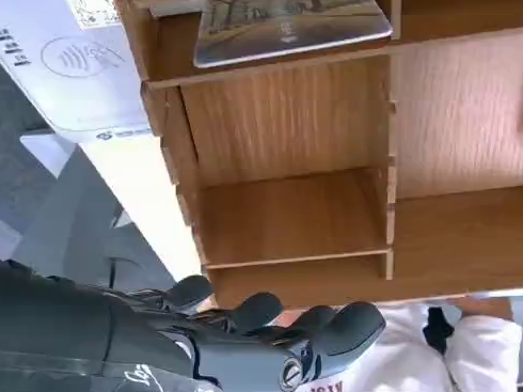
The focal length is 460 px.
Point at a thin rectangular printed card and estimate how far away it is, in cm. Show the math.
Location: (291, 18)
Edge pixels: (199, 33), (375, 2)
Span in pixels = √((375 − 199)² + (33 − 2)²) = 179 px
Real span ≈ 5.3 cm
Depth = focal length × real span ÷ span in pixels = 460 × 5.3 ÷ 179 = 13.6 cm
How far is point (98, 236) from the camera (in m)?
1.44
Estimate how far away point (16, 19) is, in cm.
21.3
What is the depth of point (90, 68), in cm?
24.2
